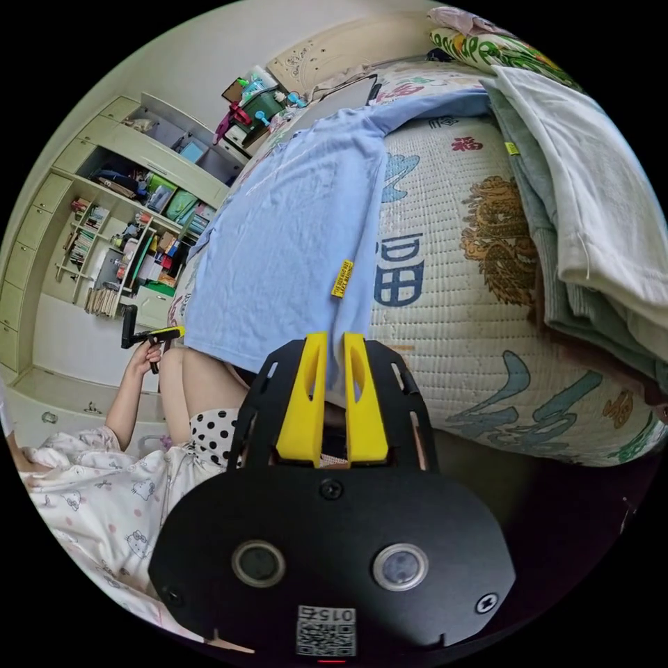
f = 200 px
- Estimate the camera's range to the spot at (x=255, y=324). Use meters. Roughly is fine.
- 0.32 meters
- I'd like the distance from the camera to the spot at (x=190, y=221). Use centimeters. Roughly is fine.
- 184 centimeters
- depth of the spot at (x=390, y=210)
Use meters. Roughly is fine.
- 0.26 meters
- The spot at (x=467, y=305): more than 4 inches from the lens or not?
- yes
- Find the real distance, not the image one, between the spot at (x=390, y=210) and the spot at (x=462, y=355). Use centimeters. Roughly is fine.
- 23 centimeters
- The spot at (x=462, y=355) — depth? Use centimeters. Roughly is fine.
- 18 centimeters
